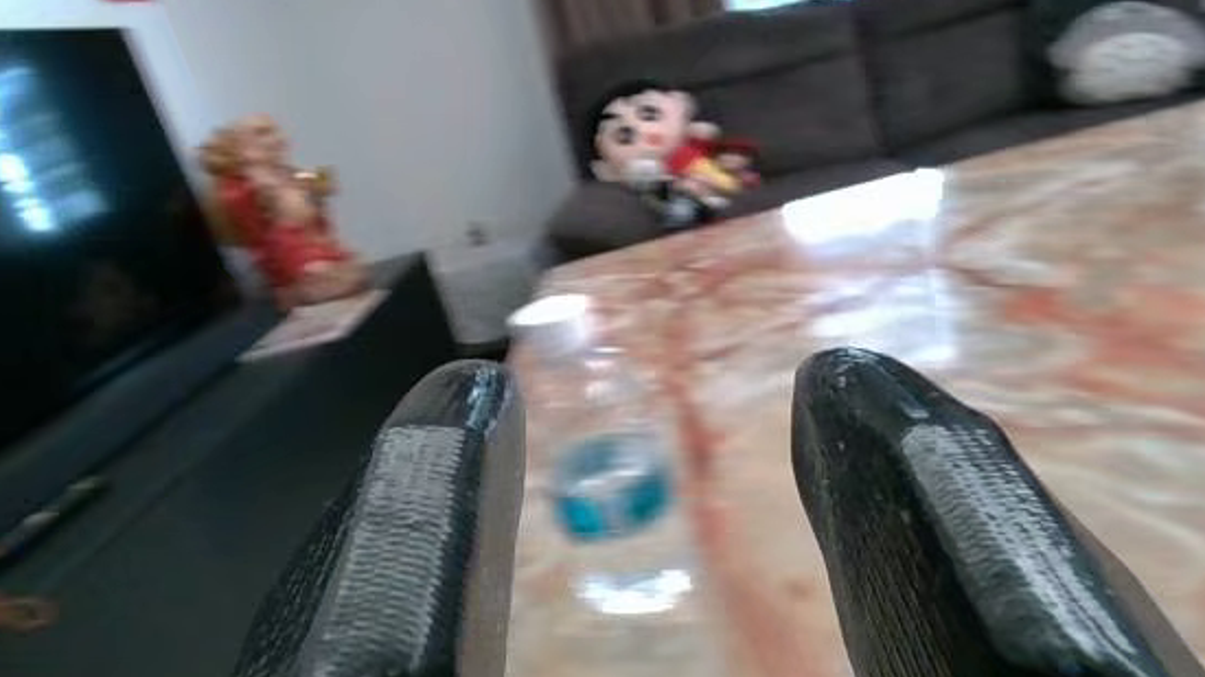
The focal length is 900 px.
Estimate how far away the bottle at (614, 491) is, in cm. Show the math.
Real size ≈ 13.9 cm
Edge pixels: (564, 296), (646, 614)
Size in the image = √((646 − 564)² + (614 − 296)²) = 328 px
Depth = focal length × real size / size in the image = 900 × 13.9 / 328 = 38.1 cm
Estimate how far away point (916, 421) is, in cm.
7.5
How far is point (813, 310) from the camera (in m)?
0.650
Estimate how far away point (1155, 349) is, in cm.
46.4
